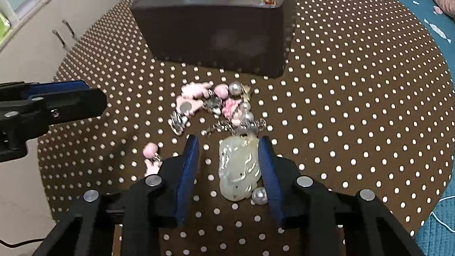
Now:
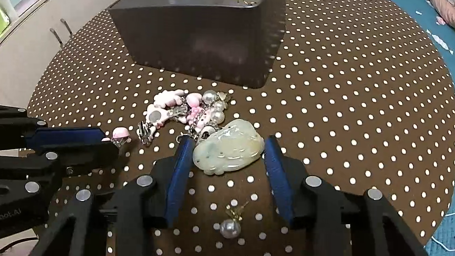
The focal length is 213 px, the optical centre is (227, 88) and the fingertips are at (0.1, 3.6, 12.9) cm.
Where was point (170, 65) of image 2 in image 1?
[192, 60]
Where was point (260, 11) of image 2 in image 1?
[282, 11]
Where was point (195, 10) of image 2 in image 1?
[220, 10]
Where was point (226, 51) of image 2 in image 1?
[247, 46]
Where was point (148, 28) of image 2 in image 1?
[170, 26]
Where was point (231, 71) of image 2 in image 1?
[251, 63]
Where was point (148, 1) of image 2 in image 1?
[165, 0]
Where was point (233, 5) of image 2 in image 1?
[254, 5]
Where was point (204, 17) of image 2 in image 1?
[228, 15]
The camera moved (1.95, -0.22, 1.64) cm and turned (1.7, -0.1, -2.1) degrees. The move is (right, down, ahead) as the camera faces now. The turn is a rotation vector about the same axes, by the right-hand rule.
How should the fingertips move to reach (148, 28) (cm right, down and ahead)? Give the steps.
Match in image 1: (170, 26)
Lens distortion: too large to triangulate
Depth by eye ≈ 16.2 cm
Right of the camera ≈ -6.5 cm
Down from the camera ≈ -4.9 cm
From the fingertips = (right, down, depth) - fingertips = (-6.5, -4.9, 16.2) - (0.1, 3.6, 12.9) = (-6.6, -8.5, 3.3) cm
Between the fingers? no
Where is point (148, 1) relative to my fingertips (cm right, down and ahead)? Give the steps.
Match in image 1: (165, 0)
Lens distortion: too large to triangulate
Depth by eye ≈ 15.2 cm
Right of the camera ≈ -6.3 cm
Down from the camera ≈ -6.9 cm
From the fingertips = (right, down, depth) - fingertips = (-6.3, -6.9, 15.2) - (0.1, 3.6, 12.9) = (-6.4, -10.5, 2.3) cm
Between the fingers? no
